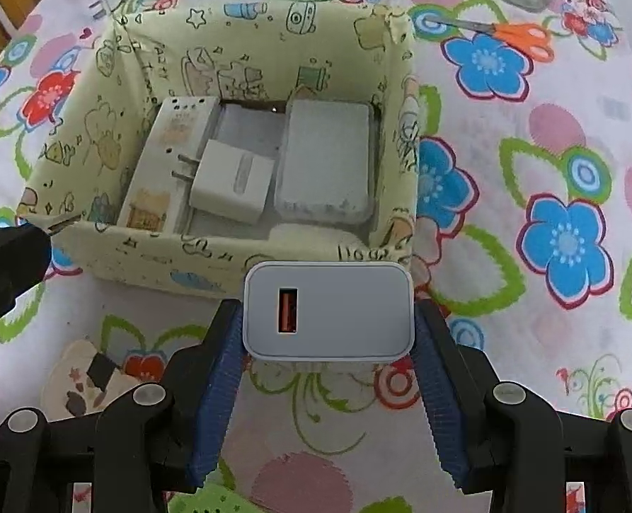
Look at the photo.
In the comparison between pixel (104, 227) and pixel (553, 260), the closer to the camera is pixel (104, 227).
Measured in 3D, the distance from pixel (143, 332) to pixel (104, 227) is ten centimetres.
The distance of pixel (488, 431) from pixel (81, 259) is about twenty-three centimetres.
